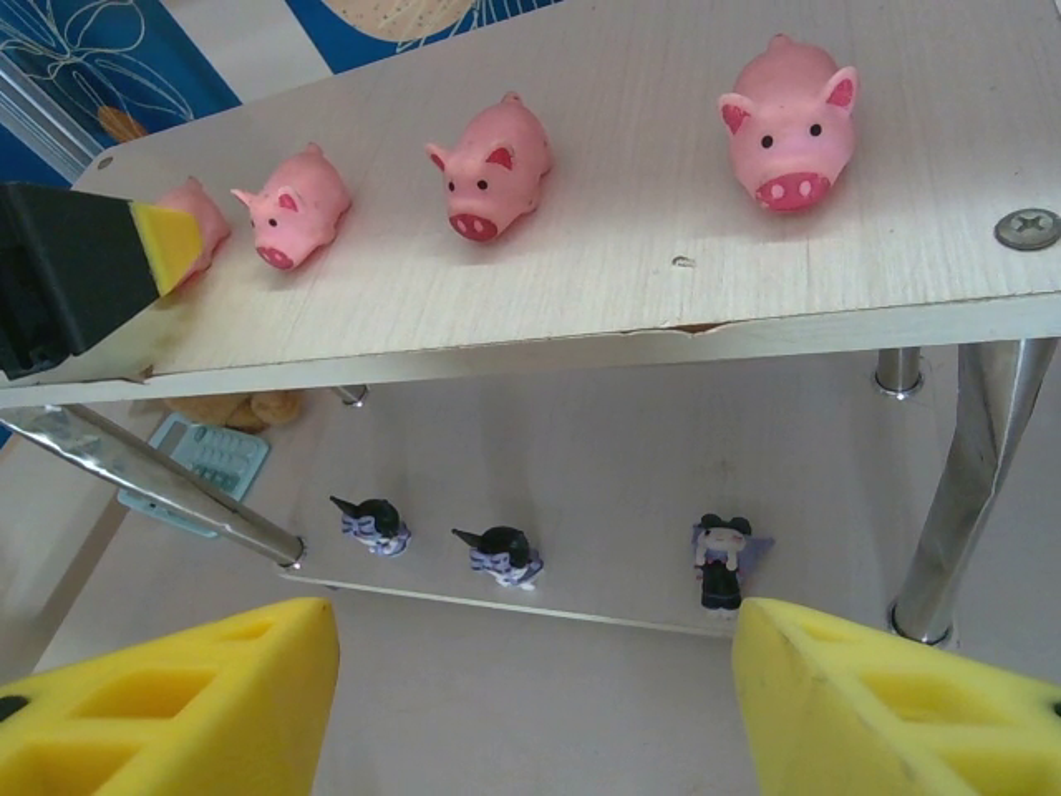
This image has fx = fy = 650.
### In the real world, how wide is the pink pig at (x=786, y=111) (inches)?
1.4 in

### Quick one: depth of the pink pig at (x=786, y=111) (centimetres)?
15.8 cm

